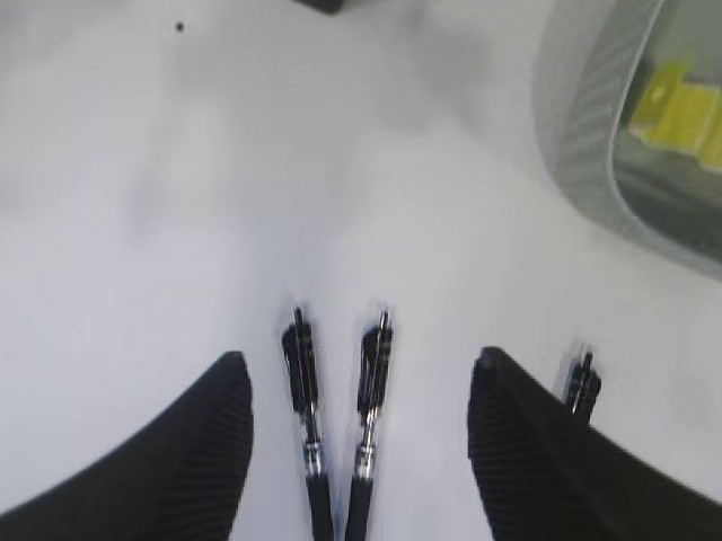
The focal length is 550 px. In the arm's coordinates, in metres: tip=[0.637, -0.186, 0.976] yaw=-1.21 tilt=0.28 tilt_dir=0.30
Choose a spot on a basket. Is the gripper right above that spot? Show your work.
Basket: at (582, 125)
Where the gripper would land: (346, 248)
Gap right in the image ≈ 0.107 m
Gap up in the image ≈ 0.061 m
Image right, in the arm's axes = (cos(yaw), sin(yaw)) = (cos(-1.21), sin(-1.21)) = (0.353, -0.936)
Image up, in the arm's axes = (-sin(yaw), cos(yaw)) = (0.936, 0.353)
Move = gap right · image right + gap up · image up = 0.107 · (0.353, -0.936) + 0.061 · (0.936, 0.353) = (0.095, -0.079) m
Target = tip + move = (0.637, -0.186) + (0.095, -0.079) = (0.732, -0.265) m
Distance to move = √(0.095² + (-0.079)²) = 0.124 m
Lined up (within 0.02 m)? 0.124 ≥ 0.02, so no
